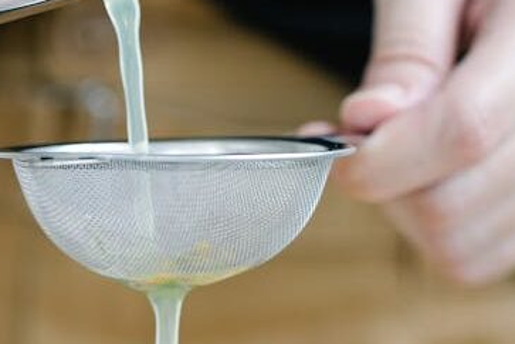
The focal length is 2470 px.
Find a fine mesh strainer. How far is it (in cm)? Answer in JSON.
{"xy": [173, 203], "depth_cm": 55.6}
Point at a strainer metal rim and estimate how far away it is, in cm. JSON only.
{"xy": [159, 155], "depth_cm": 55.3}
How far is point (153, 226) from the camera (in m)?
0.558
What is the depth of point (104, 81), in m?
0.711
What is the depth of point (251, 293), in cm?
72.0
